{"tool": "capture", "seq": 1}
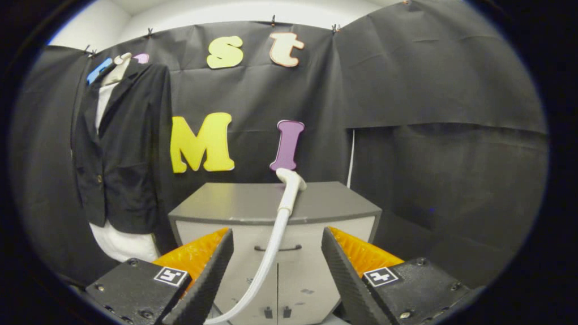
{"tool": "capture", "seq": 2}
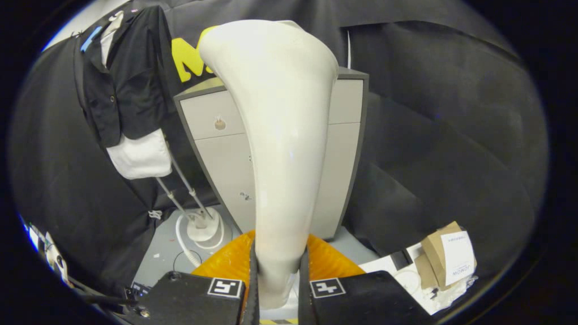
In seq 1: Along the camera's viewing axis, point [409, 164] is 0.554 meters out.
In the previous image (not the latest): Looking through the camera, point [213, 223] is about 0.342 meters away.
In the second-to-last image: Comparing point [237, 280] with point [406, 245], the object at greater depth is point [406, 245].
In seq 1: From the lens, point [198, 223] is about 0.345 meters away.
